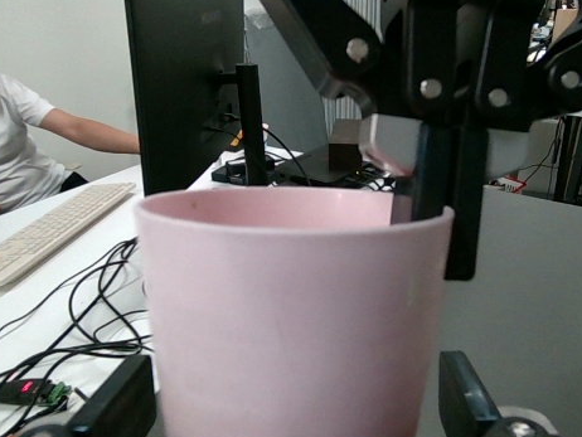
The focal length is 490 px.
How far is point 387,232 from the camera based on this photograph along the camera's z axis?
107 mm

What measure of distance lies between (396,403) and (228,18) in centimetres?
97.2

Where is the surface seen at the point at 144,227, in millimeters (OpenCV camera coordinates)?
(-34, 2, 118)

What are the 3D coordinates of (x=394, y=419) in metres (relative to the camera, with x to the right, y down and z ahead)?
(0.027, 0.051, 0.125)

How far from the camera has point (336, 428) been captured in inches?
4.61

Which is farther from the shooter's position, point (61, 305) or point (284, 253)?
point (61, 305)

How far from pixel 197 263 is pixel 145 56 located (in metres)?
0.63

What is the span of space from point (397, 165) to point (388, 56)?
0.03 m

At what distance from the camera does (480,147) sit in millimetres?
142

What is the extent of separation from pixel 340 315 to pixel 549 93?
10.0 centimetres

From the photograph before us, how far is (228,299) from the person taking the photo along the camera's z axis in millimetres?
108

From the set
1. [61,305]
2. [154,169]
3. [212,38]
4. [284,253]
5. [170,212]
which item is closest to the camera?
[284,253]

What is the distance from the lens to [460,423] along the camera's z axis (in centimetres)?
12.5

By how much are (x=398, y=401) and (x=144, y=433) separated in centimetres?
7.8

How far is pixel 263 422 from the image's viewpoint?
11.6 centimetres

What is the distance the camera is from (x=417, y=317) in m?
0.12

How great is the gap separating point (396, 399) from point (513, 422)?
0.03m

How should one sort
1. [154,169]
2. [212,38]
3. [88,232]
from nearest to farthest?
1. [154,169]
2. [212,38]
3. [88,232]

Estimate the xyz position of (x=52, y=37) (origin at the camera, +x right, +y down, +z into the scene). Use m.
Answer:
(-1.047, -0.800, 2.190)

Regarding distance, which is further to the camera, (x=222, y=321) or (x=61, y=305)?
(x=61, y=305)

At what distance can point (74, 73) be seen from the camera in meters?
2.31

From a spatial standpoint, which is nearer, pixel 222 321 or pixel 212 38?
pixel 222 321

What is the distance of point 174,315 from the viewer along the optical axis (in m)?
0.12
